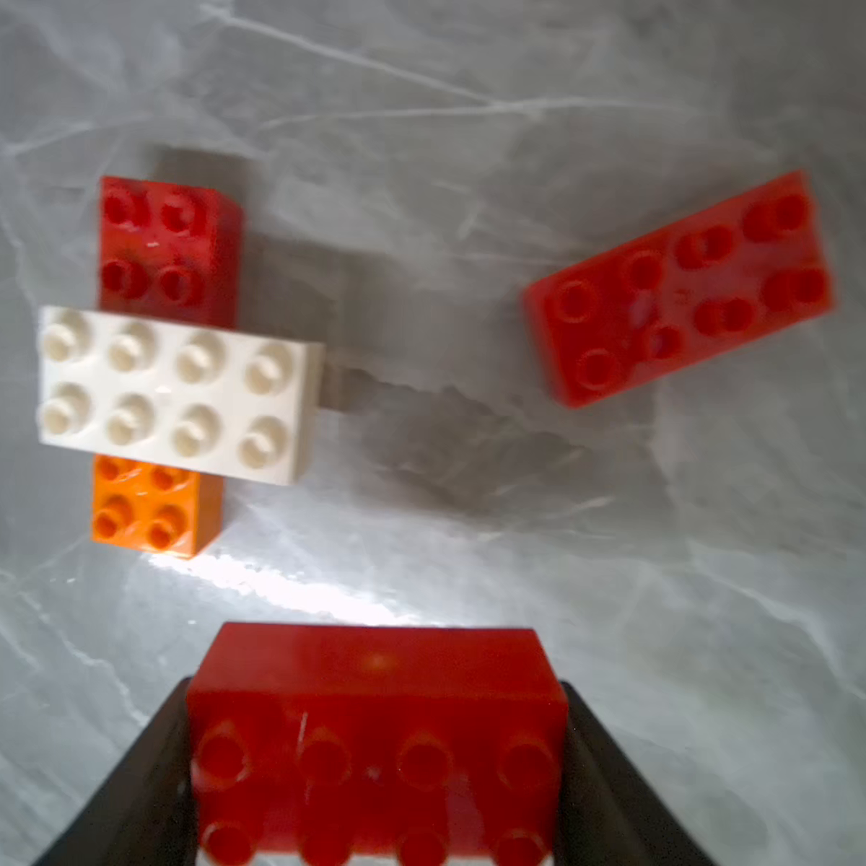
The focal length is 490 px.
1. Along the approach vector, what's the offset from the TCP to the loose red brick near (682, 290)?
Approx. 0.055 m
2. Before grasping the loose red brick near (682, 290), what lateral and vertical alignment move is needed?
Right 0.071 m and up 0.064 m
